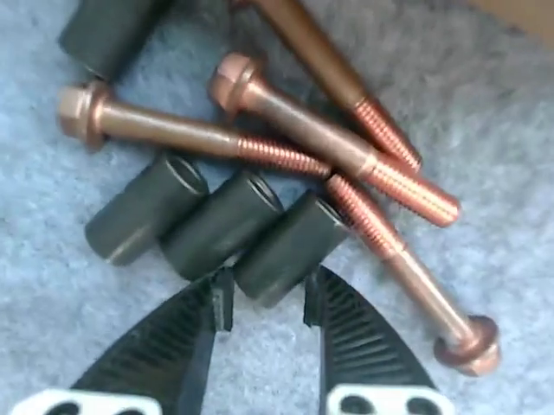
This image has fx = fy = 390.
Operator: What's the distance to the spot at pixel (454,72) from the camera position (inches)? Answer in a sentence.
Robot: The depth is 4.3in.
Operator: Could you estimate how far the loose bolts at (294,118) is from the camera (inches)? Answer in a sentence.
Robot: The depth is 4.1in.
Operator: Please tell me the depth of the spot at pixel (539,40) as seen from the camera. Give it in inches. Answer in a sentence.
Robot: The depth is 4.1in.
Operator: what's the gap in depth from the spot at pixel (338,335) to the spot at pixel (441,150)
Give it in inches. Tell me briefly.
Robot: by 0.8in
Operator: What's the distance to the spot at pixel (260,170) from the camera position (inches)? Answer in a sentence.
Robot: It's roughly 4.7in from the lens.
